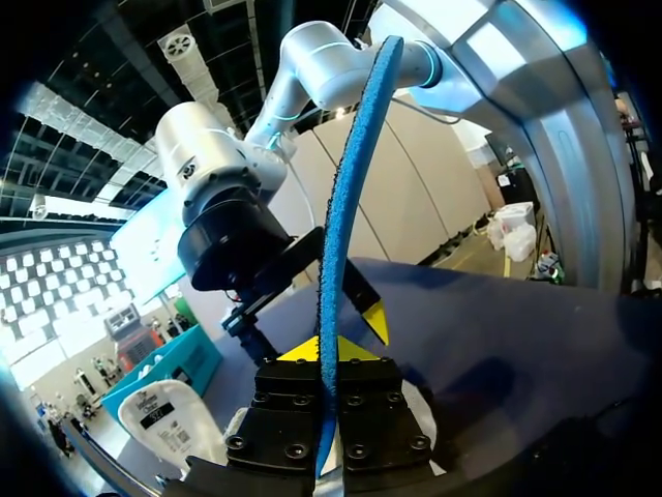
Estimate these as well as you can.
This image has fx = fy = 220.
The insole seen at 337,250 sits 7.2 centimetres from the camera.
The camera sees point 503,242 at a depth of 150.3 centimetres.
The range from the camera to point 302,315 is 64.4 centimetres.
Point 316,253 lies at roughly 17.9 centimetres from the camera.
